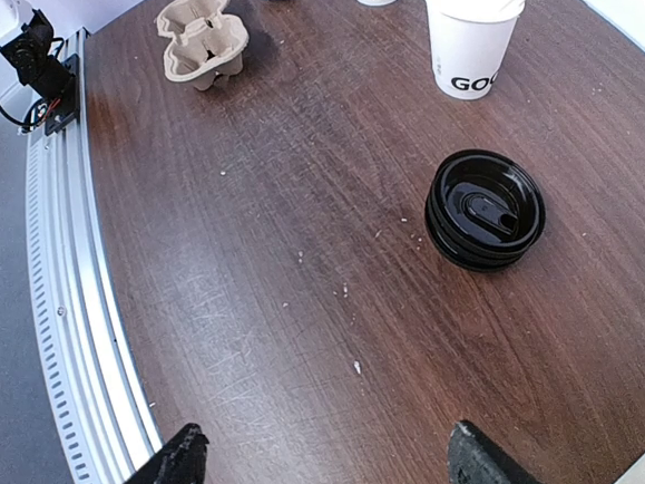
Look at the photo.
[INFO] foreground pick, pixel (226,261) vs pixel (497,395): Pixel (497,395)
[INFO] straight-line distance pixel (261,396) to pixel (609,244): 322 mm
[INFO] camera-to-pixel (269,23) distance: 446 mm
[INFO] pixel (261,396) distance from viewpoint: 279 mm
[INFO] pixel (245,394) distance from pixel (269,23): 444 mm
[INFO] farther one between pixel (343,138) and pixel (245,394): Pixel (343,138)
[INFO] depth at pixel (609,244): 264 mm
